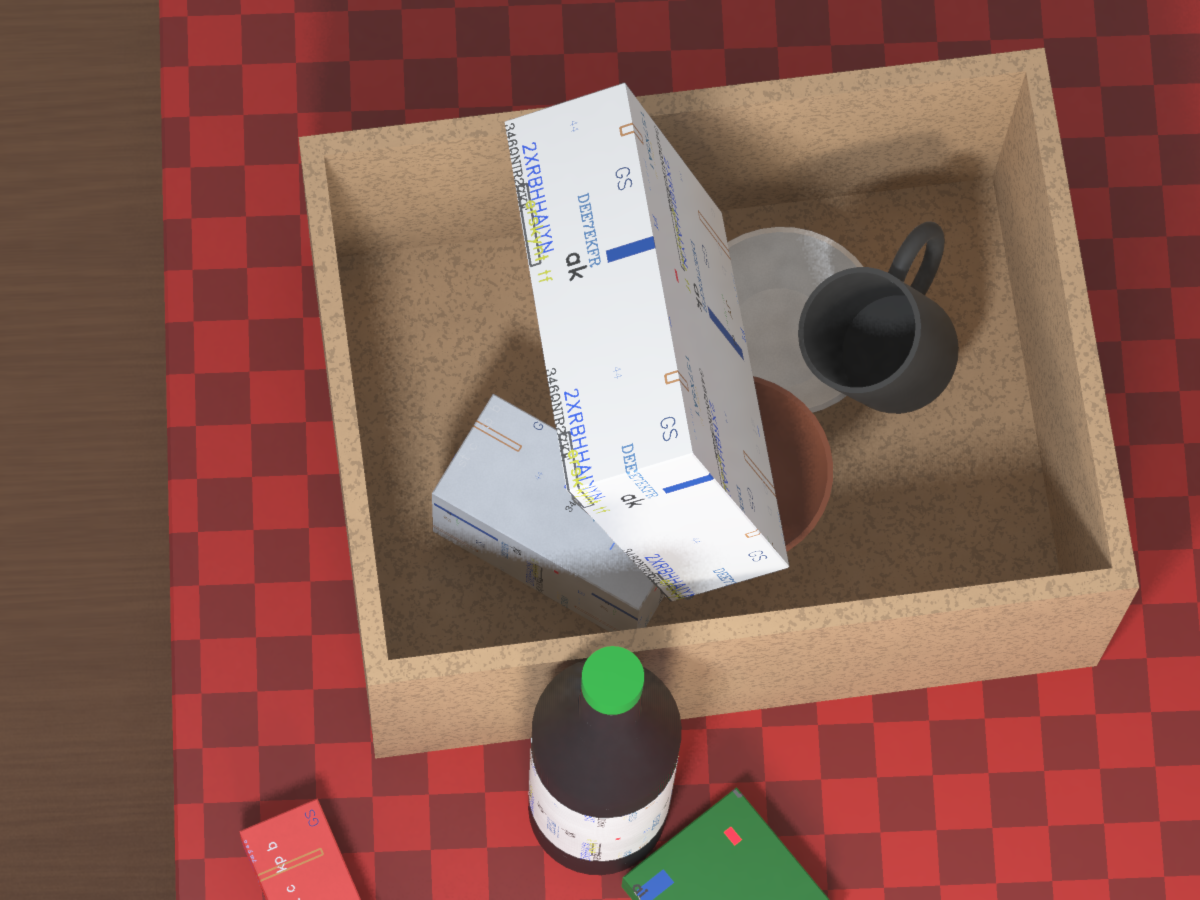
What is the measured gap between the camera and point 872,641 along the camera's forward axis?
94.09 inches

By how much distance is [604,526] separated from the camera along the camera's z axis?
2.288 metres

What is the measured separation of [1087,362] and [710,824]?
1.059 feet

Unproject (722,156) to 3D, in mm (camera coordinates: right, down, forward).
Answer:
(67, -160, 2498)

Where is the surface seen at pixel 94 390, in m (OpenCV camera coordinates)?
(-0.371, -0.044, 3.359)

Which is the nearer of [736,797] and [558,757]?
[558,757]

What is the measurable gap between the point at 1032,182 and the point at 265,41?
0.459 meters

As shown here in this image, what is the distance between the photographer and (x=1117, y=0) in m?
2.631

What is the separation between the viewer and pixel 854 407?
255.4 cm

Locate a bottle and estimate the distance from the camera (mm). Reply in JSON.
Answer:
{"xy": [602, 763], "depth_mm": 2274}

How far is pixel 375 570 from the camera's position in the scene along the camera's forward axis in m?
2.348

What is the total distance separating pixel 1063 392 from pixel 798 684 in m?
0.212

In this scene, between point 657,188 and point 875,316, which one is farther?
point 875,316

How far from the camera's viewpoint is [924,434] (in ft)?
8.369

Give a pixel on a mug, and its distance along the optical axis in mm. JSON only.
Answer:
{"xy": [883, 330], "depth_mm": 2516}

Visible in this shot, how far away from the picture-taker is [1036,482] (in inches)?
100.18

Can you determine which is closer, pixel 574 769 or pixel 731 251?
pixel 574 769

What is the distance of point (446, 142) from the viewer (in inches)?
95.20

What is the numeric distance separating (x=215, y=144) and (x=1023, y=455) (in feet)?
1.605
